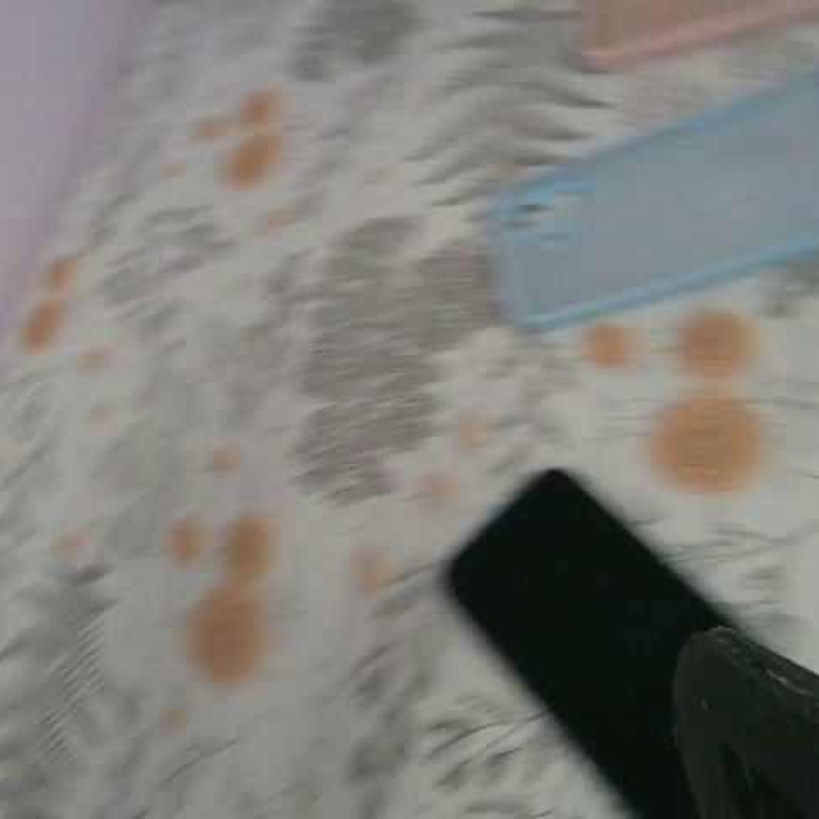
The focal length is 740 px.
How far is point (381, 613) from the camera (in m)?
0.31
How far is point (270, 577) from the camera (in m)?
0.34
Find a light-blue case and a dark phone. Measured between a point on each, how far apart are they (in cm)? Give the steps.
Light-blue case: pixel (778, 178), depth ≈ 29.4 cm
Dark phone: pixel (572, 598), depth ≈ 27.7 cm
Gap in the image plane ≈ 18.7 cm
Depth gap = 29.4 - 27.7 = 1.7 cm
Distance = √(gap in the image plane² + depth gap²) = √(18.7² + 1.7²) = 18.8 cm
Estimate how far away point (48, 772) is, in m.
0.37
